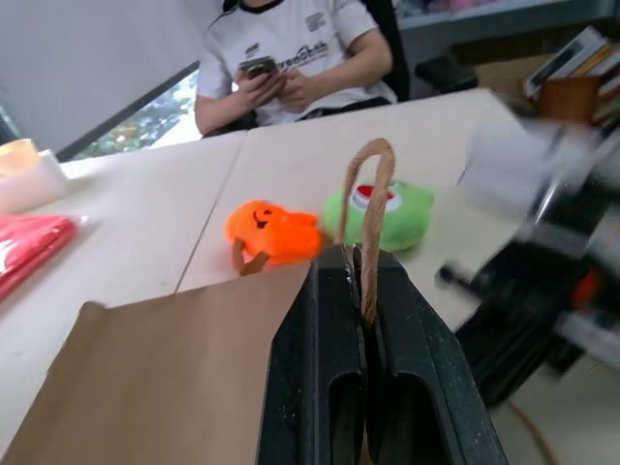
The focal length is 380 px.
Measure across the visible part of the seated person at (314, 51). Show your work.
Real span ≈ 52.6 cm
Opposite edges: (199, 71), (386, 39)
Apparent span = sqrt((386 - 199)^2 + (71 - 39)^2) = 190 px
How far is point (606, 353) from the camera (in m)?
0.148
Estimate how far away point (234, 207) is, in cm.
48.0
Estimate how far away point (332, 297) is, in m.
0.068
